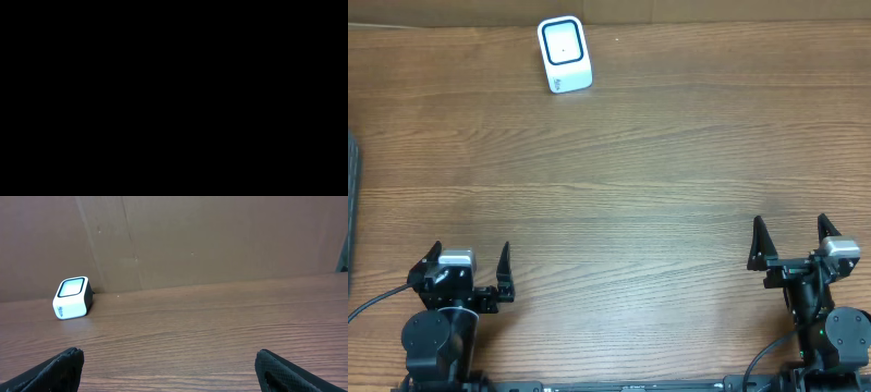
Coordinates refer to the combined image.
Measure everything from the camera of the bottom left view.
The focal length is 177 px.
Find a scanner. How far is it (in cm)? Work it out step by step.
Position in the image: (72, 298)
Edge pixels: (53, 301), (93, 294)
Size in the image = √((93 - 53)² + (301 - 294)²) = 41 px
Real size ≈ 12.3 cm
Distance = focal length · real size / size in the image = 177 · 12.3 / 41 = 53.1 cm
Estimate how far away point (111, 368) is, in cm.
33.4
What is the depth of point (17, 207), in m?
0.56
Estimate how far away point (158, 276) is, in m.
0.64
